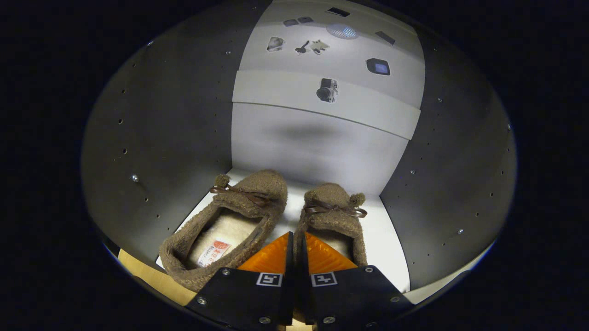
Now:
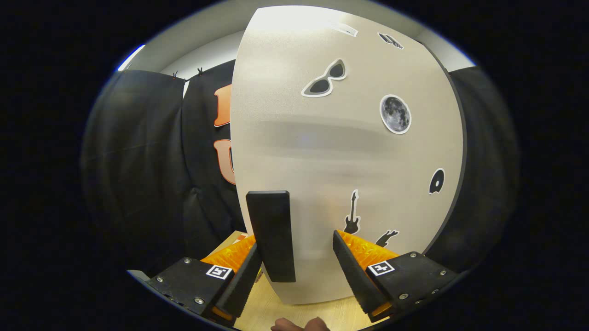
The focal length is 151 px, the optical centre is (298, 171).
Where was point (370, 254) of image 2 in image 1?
moved
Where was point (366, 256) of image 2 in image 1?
moved
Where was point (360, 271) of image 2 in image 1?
on the gripper
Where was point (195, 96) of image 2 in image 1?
out of view
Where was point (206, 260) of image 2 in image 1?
on the gripper
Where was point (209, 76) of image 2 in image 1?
out of view
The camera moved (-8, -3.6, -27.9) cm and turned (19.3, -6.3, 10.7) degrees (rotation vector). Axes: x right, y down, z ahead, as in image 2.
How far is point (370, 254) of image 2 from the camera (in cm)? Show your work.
Same point in image 1: it moved, so can't triangulate
Estimated depth ≈ 9.0 cm
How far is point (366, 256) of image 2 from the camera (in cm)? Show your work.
Same point in image 1: it moved, so can't triangulate
Estimated depth ≈ 8.9 cm
